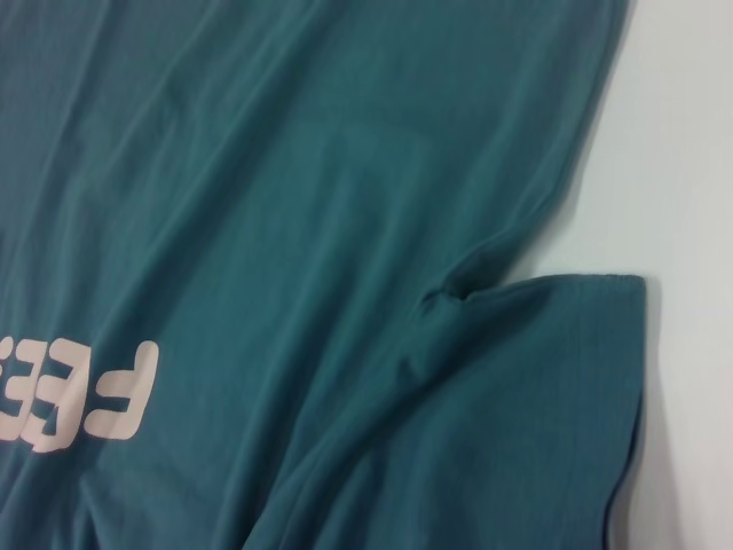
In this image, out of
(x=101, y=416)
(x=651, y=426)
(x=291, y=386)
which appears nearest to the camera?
(x=651, y=426)

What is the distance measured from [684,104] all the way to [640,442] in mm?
116

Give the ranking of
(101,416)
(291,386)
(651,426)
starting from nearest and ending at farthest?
1. (651,426)
2. (291,386)
3. (101,416)

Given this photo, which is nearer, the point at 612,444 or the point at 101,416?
the point at 612,444

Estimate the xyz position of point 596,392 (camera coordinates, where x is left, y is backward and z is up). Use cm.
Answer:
(-7.1, -22.4, -3.7)

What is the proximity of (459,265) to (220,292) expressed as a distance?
0.122m

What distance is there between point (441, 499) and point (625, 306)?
0.089 m

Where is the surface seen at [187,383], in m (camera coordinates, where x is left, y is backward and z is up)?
(0.084, -0.316, -0.048)

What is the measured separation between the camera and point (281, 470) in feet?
0.897

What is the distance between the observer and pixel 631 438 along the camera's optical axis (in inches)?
8.52

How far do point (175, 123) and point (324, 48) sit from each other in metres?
0.099

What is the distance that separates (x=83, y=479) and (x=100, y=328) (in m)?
0.072

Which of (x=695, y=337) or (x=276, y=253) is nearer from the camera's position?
(x=695, y=337)

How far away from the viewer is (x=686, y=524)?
20.3 cm

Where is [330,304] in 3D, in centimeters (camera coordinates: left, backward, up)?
(1.8, -28.6, -1.1)

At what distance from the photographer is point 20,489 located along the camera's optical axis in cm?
32.9

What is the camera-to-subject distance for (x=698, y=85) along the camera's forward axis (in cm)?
24.1

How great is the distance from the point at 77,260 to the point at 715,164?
317 mm

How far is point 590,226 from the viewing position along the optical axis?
9.64 inches

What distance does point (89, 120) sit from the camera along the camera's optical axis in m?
0.425

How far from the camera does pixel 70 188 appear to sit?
0.411 metres

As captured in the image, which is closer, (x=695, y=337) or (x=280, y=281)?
(x=695, y=337)

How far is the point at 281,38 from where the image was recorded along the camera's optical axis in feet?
1.173
